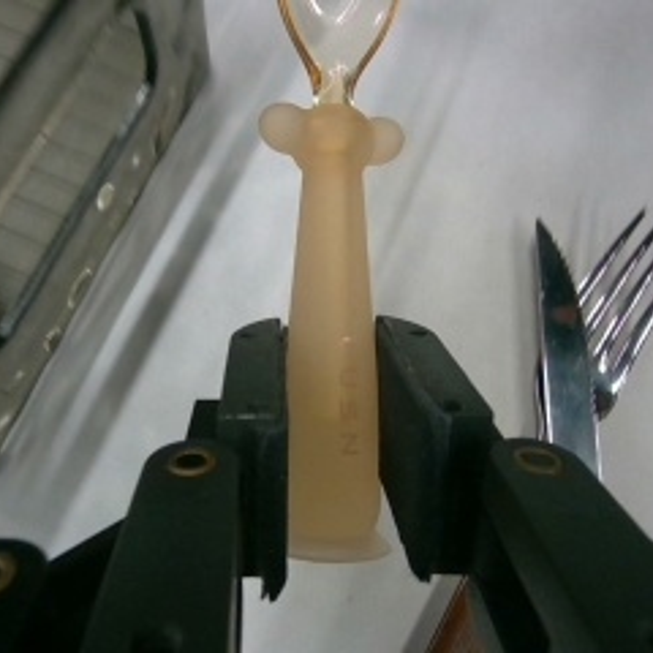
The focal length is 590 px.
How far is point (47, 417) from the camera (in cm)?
16.1
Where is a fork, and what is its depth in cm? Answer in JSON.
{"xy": [613, 341], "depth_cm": 16.8}
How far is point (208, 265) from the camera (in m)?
0.173
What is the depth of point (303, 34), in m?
0.098
